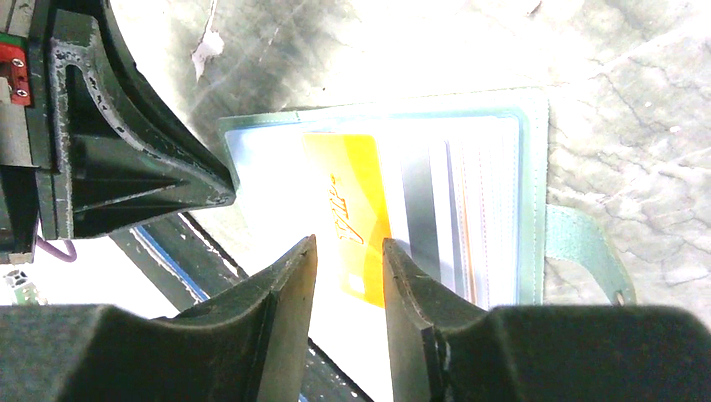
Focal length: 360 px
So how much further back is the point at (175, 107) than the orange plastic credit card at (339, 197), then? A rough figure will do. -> It's 0.04 meters deeper.
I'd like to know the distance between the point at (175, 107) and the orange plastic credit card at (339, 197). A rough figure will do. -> Just about 0.12 meters.
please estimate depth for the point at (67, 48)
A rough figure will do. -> 0.10 meters or so.
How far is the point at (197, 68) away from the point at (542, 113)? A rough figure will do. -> I'd say 0.17 meters.
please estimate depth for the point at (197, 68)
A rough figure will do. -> It's about 0.19 meters away.
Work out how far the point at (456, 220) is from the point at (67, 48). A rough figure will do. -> Looks like 0.14 meters.
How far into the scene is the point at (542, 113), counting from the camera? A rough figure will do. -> I'd say 0.12 meters.
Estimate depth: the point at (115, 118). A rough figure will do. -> About 0.12 meters.
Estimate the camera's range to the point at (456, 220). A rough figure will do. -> Its depth is about 0.15 meters.
